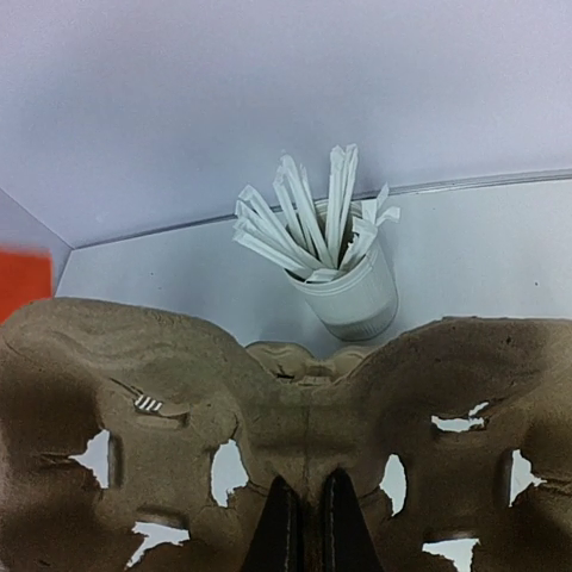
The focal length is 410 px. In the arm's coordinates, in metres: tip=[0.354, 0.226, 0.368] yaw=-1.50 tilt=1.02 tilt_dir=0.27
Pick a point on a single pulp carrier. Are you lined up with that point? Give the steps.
Single pulp carrier: pixel (302, 430)
Spot straight below the gripper: (312, 495)
Gap right in the picture ≈ 0.002 m
Gap up in the picture ≈ 0.015 m
Picture right, in the arm's axes = (cos(yaw), sin(yaw)) = (cos(-1.50), sin(-1.50)) = (0.071, -0.997)
Picture up, in the arm's axes = (-sin(yaw), cos(yaw)) = (0.997, 0.071)
Move = gap right * picture right + gap up * picture up = 0.002 * (0.071, -0.997) + 0.015 * (0.997, 0.071) = (0.015, -0.001) m
Target = tip + move = (0.354, 0.226) + (0.015, -0.001) = (0.369, 0.225) m
Length of the move = sqrt(0.015^2 + (-0.001)^2) = 0.015 m
Lined up (within 0.02 m)? 0.015 < 0.02, so yes
